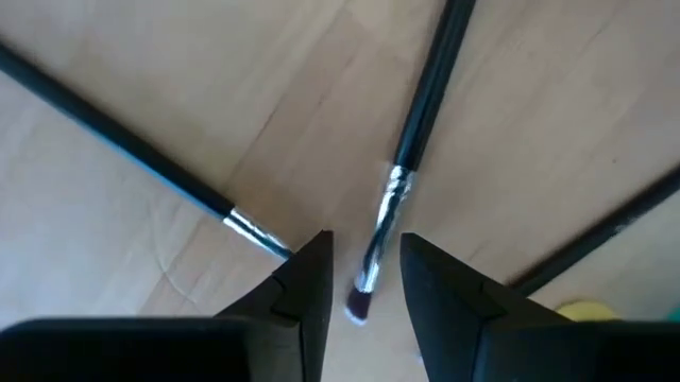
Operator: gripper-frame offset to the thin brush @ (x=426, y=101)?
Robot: Right: 1.5 cm; up: 4.4 cm; forward: 0.5 cm
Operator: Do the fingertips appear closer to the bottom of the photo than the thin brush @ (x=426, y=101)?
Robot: Yes
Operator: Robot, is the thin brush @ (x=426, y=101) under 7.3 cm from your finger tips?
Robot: Yes
